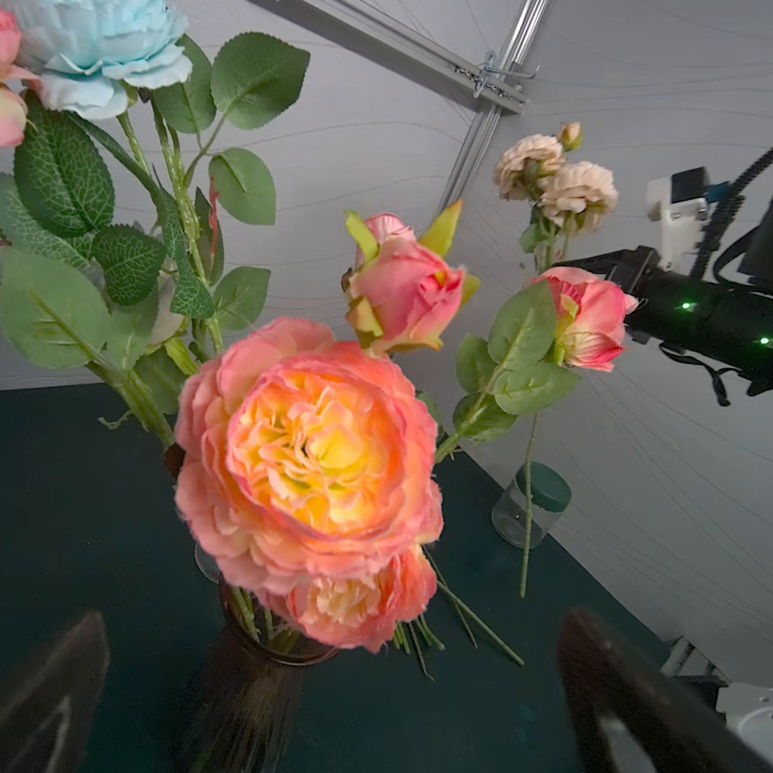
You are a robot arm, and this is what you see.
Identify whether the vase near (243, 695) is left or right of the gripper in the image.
left
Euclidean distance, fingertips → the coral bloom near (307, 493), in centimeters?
roughly 3.8 cm
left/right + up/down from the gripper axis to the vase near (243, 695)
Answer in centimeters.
left: 6.2 cm, down: 24.5 cm
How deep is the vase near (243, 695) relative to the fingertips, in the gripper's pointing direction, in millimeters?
roughly 136 mm
